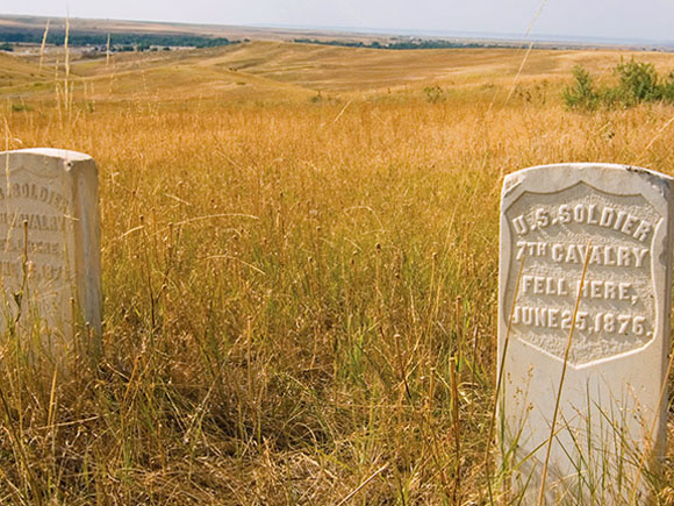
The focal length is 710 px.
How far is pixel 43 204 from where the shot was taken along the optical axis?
298 centimetres

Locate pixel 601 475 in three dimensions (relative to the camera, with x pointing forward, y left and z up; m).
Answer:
(2.06, -0.77, -0.65)

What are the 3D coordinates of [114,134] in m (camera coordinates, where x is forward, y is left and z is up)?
(9.59, 2.97, 1.58)

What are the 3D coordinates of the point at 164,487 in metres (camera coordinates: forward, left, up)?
(2.31, 0.55, -0.76)

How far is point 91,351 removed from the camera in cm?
295

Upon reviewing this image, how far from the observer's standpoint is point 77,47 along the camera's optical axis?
3.28 metres

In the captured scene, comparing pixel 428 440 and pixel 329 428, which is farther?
pixel 329 428

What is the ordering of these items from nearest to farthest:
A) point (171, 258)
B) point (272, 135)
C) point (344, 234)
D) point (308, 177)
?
point (171, 258)
point (344, 234)
point (308, 177)
point (272, 135)

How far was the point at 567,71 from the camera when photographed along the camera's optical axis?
119 feet

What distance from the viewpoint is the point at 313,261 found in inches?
142

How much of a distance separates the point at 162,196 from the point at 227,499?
3.38m

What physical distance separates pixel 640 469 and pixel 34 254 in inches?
97.8

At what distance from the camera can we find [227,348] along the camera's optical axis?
3054 millimetres

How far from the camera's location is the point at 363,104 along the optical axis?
1461 cm

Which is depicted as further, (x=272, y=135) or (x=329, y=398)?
(x=272, y=135)

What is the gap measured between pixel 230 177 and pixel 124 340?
9.98 ft

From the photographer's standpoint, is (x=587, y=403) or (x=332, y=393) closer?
(x=587, y=403)

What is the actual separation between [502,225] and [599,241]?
286mm

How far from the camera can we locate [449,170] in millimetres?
6060

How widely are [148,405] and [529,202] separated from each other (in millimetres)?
1563

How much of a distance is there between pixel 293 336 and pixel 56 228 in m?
1.10

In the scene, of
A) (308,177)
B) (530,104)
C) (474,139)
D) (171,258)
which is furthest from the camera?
(530,104)

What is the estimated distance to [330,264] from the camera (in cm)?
384
